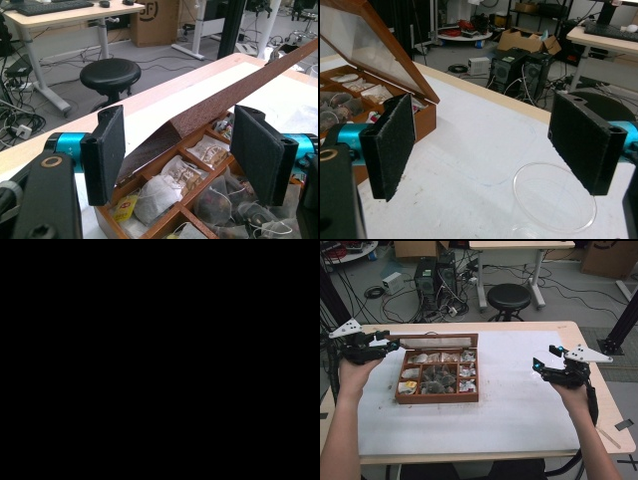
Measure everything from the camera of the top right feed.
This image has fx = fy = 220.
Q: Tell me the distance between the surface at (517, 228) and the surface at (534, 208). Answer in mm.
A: 32
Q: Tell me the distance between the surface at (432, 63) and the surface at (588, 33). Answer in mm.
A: 1628
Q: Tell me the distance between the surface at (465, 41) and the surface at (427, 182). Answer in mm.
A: 3075
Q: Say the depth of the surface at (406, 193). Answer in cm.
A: 27.7
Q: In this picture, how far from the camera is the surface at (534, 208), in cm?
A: 23.0
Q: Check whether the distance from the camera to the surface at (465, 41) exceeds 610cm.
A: No
